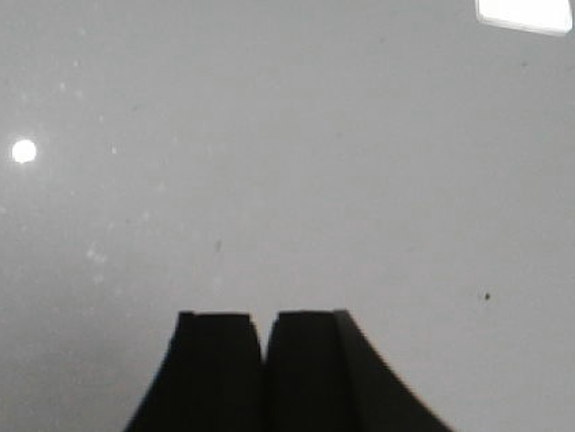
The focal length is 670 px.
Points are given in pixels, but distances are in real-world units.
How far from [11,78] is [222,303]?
0.606 ft

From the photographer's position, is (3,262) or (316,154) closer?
(3,262)

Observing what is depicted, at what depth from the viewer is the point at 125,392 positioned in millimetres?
322

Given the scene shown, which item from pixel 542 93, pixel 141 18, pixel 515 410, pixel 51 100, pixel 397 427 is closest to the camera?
pixel 397 427

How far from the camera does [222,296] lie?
1.154 feet

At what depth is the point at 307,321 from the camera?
4.47 inches

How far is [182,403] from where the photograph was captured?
0.295ft

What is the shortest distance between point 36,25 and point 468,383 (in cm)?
32.6

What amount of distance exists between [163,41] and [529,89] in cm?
24.2

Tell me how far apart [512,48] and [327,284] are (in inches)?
8.92

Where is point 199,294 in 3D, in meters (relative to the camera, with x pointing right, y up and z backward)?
(-0.046, -0.040, -0.350)

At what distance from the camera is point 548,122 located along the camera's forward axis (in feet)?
1.454

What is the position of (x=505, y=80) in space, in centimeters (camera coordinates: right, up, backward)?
(14.5, 9.0, -45.4)

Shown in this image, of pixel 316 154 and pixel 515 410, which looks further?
pixel 316 154

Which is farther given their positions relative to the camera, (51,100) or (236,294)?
(51,100)

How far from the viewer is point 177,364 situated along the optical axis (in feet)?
0.327

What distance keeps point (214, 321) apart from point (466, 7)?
42.6 centimetres

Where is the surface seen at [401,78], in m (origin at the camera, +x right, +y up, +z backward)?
(0.074, 0.089, -0.440)

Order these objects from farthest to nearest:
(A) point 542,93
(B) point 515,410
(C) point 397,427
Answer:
(A) point 542,93 > (B) point 515,410 > (C) point 397,427

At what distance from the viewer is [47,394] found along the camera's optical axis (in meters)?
0.316

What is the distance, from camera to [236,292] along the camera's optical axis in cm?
35.4

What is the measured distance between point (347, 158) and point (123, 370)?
0.578ft

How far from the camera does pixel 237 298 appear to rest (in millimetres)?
353
